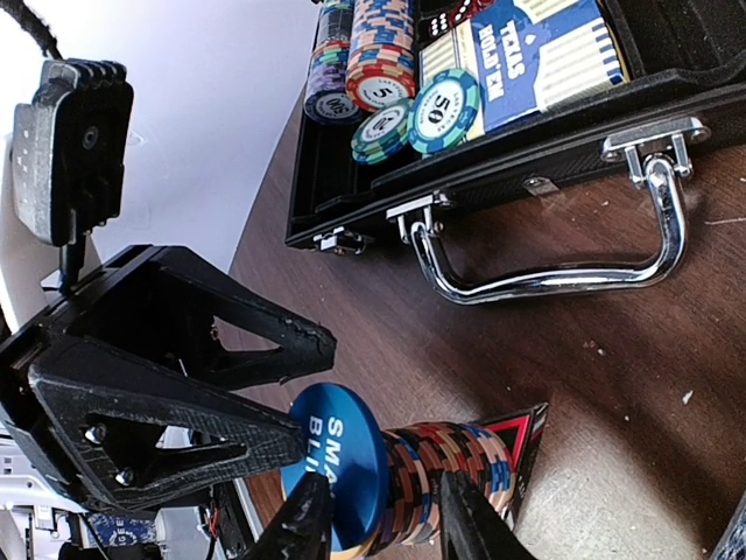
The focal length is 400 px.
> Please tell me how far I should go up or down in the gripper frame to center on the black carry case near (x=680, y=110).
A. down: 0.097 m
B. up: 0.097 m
B.
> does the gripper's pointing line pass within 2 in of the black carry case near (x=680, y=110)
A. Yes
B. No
B.
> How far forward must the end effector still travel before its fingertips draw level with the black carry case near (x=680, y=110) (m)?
0.025 m
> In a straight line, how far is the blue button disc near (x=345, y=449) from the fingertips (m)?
0.015 m
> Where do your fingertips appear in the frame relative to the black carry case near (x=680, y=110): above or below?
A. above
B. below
B.
